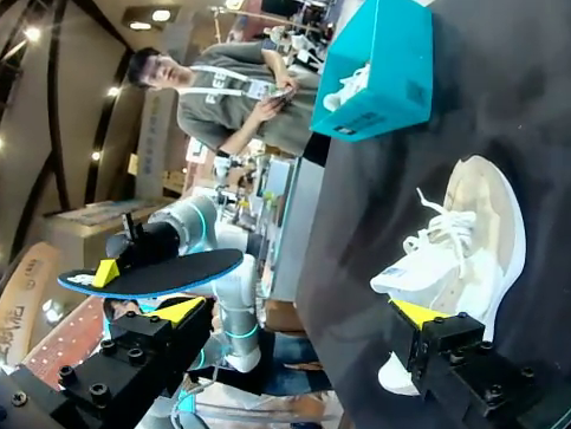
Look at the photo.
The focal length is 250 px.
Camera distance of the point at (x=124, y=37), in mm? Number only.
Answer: 4213
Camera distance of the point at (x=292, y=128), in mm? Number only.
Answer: 1053
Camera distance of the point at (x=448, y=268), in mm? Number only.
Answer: 178
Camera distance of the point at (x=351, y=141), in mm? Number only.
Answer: 706
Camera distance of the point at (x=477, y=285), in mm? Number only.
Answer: 181
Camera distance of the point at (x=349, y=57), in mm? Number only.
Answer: 678
